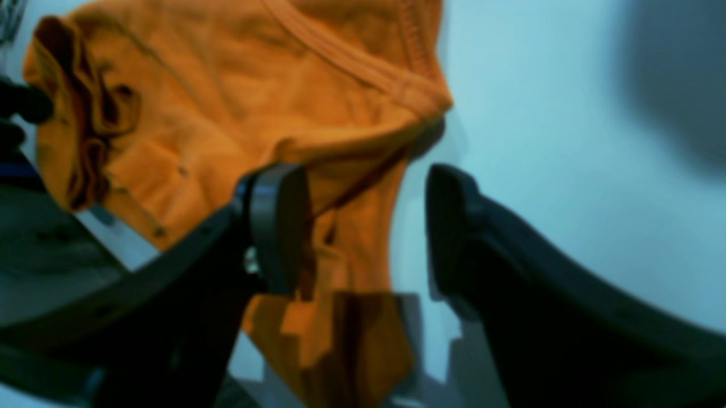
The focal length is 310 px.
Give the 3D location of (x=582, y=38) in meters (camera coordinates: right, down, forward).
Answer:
(0.068, -0.052, 0.095)

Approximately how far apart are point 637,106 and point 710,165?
0.078 feet

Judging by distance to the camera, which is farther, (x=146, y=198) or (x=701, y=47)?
(x=146, y=198)

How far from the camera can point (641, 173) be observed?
0.293ft

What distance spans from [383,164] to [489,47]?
55mm

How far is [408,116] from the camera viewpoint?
10.0 centimetres

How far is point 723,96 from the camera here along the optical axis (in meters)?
0.08

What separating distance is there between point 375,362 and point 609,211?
9.7cm

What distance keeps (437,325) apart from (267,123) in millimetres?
116

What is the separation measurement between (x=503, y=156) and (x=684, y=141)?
47 millimetres

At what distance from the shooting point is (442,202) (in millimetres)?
96

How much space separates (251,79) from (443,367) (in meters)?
0.16

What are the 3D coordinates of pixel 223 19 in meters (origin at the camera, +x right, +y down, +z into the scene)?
(-0.073, -0.096, 0.161)

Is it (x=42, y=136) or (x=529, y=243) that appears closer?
(x=529, y=243)

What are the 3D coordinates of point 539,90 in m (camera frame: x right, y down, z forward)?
(0.058, -0.038, 0.102)

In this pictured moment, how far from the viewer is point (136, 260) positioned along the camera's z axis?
0.24 m

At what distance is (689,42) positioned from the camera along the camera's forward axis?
8.3 centimetres

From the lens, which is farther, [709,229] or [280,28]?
[280,28]

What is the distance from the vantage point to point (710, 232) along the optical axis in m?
0.08

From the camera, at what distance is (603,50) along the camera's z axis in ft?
0.30

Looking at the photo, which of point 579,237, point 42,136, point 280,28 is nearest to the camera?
point 579,237

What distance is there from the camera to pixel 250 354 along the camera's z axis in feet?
0.59

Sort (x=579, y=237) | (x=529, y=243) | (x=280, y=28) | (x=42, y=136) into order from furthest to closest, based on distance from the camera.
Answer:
1. (x=42, y=136)
2. (x=280, y=28)
3. (x=579, y=237)
4. (x=529, y=243)
